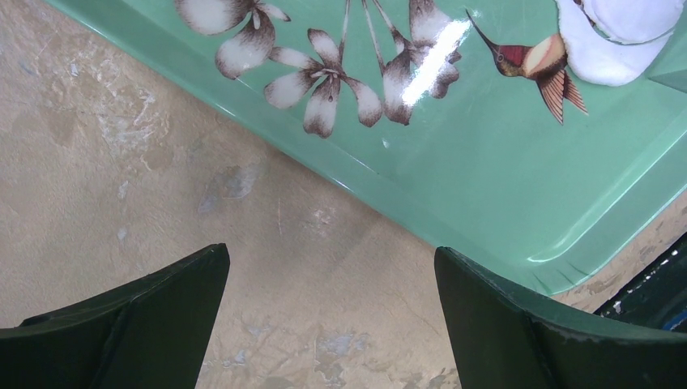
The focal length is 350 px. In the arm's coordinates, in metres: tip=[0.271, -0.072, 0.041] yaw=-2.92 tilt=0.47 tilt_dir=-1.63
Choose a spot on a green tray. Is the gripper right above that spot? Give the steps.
Green tray: pixel (531, 190)
Going straight down, the gripper lands at: (323, 220)
Error right in the image ~ 0.116 m
Error up in the image ~ 0.012 m
Image right, in the arm's axes = (cos(yaw), sin(yaw)) = (cos(-2.92), sin(-2.92)) = (-0.976, -0.220)
Image up, in the arm's axes = (-sin(yaw), cos(yaw)) = (0.220, -0.976)
Move = error right * image right + error up * image up = 0.116 * (-0.976, -0.220) + 0.012 * (0.220, -0.976) = (-0.111, -0.037) m
New position = tip + move = (0.271, -0.072) + (-0.111, -0.037) = (0.160, -0.109) m
Length of the move = sqrt((-0.111)**2 + (-0.037)**2) = 0.117 m
Lined up (within 0.02 m)? 0.117 >= 0.02, so no
